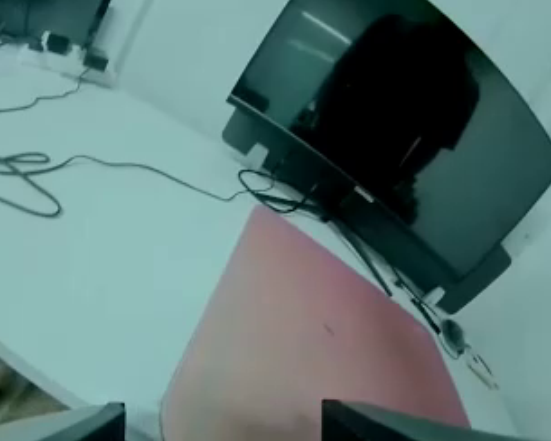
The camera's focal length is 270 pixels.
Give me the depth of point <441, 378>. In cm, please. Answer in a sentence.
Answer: The depth at point <441, 378> is 37 cm.
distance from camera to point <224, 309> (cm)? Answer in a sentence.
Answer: From where the picture was taken, point <224, 309> is about 20 cm away.
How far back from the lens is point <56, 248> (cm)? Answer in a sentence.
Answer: Point <56, 248> lies at roughly 15 cm from the camera.
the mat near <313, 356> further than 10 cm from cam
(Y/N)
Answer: Y
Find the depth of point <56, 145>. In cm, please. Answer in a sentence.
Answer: The distance from the camera to point <56, 145> is 25 cm.
